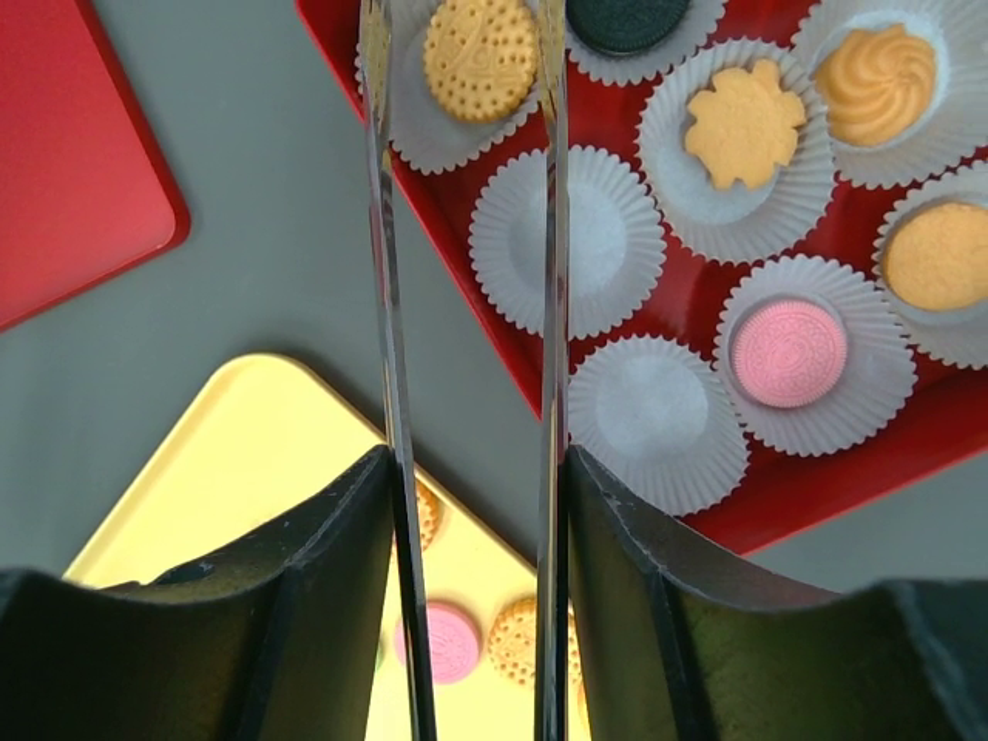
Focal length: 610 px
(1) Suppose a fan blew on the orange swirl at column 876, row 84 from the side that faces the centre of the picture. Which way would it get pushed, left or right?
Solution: right
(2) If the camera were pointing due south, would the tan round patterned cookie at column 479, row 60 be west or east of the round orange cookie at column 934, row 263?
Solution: east
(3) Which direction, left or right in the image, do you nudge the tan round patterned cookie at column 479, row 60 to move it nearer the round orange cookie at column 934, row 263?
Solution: right
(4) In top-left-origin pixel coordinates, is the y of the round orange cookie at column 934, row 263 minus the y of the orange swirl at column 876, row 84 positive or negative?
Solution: positive
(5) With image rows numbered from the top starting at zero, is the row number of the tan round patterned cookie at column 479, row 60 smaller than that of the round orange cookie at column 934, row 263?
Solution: yes
